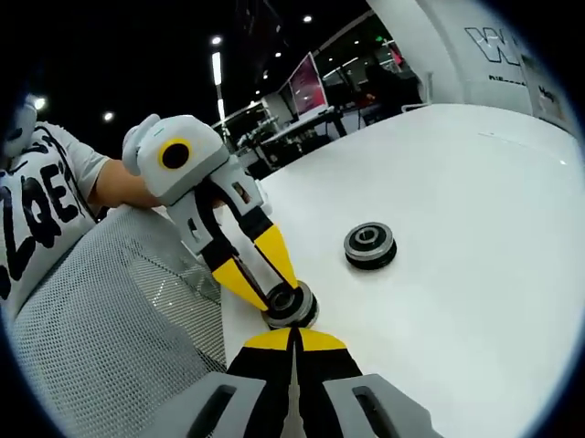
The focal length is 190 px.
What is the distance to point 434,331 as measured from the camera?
0.268ft

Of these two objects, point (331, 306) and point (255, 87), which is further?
point (255, 87)

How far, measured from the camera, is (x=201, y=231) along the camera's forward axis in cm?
13.9

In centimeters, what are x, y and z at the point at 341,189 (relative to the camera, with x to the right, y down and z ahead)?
(6.9, -6.4, 28.4)

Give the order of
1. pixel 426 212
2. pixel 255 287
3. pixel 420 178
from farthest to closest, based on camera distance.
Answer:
pixel 420 178, pixel 426 212, pixel 255 287

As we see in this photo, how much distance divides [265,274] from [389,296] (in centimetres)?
13.0

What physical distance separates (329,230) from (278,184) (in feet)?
0.910

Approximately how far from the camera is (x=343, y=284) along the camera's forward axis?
0.148m

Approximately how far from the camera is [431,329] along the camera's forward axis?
8.4 centimetres

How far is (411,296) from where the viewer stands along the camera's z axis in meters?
0.110

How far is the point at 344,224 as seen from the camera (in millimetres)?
211

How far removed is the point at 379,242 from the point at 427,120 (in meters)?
0.567

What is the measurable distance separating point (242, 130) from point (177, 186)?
13.825 ft

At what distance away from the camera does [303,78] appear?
0.592 m

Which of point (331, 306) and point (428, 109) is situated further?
point (428, 109)

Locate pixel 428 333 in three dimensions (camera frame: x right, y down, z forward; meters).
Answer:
(0.079, 0.061, 0.084)

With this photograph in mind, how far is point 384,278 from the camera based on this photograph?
13.2cm
